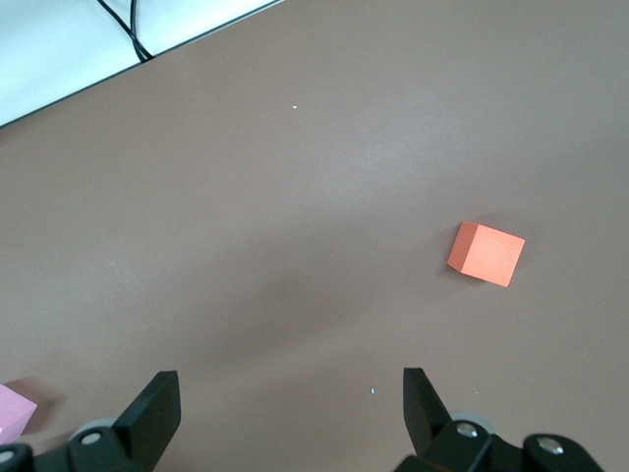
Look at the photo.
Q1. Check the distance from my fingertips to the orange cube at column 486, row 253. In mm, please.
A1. Approximately 361 mm.

